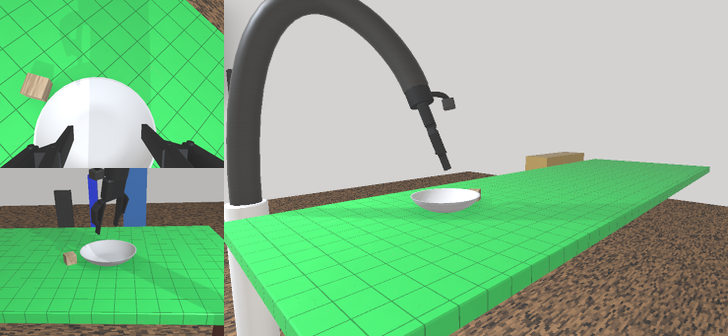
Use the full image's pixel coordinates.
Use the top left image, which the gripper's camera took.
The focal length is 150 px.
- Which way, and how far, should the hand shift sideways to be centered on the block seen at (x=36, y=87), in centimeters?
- 10.0 centimeters left
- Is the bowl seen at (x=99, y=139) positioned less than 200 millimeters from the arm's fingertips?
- yes
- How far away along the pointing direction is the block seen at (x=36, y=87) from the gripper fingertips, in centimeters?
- 7.8 centimeters
